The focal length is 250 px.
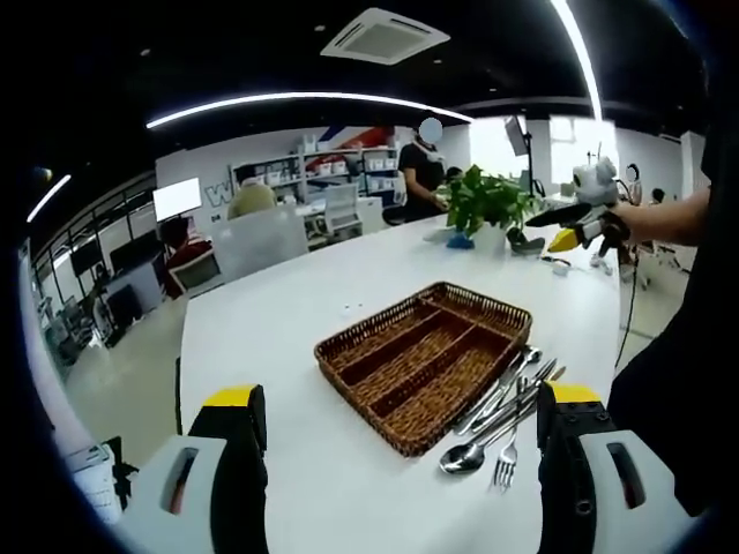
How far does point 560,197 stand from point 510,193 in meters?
3.448

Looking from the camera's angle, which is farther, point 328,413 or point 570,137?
point 570,137

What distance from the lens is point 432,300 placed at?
57.6 centimetres

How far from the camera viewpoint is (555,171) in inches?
151.27

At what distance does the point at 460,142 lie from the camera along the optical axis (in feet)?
17.206

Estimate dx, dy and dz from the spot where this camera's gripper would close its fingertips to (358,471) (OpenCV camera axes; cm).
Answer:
(-3.8, 18.3, 11.1)

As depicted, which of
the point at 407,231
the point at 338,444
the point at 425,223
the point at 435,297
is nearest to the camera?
the point at 338,444

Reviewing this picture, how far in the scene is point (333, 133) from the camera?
14.341 feet

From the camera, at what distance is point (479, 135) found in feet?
15.636

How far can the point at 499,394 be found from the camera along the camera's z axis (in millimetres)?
326

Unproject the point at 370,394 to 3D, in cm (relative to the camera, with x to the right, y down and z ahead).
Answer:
(-3.2, 17.4, 35.6)

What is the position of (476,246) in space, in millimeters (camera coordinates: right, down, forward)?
(346, -150, 937)

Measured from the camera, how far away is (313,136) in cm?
405.6

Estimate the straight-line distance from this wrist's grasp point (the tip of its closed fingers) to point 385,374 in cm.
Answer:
28.7

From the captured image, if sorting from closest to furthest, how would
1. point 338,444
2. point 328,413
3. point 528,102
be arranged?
point 338,444
point 328,413
point 528,102

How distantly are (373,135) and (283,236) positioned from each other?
4.947 metres

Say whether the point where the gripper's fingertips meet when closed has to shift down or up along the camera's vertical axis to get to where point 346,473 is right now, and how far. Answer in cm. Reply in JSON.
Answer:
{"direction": "down", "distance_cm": 18.6}

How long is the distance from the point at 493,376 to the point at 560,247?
8.62 inches

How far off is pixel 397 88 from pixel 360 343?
4938 millimetres

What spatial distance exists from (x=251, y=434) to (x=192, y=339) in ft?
2.214

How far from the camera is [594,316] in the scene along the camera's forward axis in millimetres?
445

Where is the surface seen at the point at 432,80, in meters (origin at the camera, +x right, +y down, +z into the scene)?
(0.761, -3.715, 3.250)

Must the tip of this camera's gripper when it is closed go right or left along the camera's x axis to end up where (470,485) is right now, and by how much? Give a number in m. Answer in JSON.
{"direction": "right", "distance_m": 0.098}

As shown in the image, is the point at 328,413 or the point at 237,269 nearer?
the point at 328,413

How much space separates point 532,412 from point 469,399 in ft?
0.362

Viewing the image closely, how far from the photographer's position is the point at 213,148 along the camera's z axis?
121.40 inches

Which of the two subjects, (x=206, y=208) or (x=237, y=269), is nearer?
(x=237, y=269)
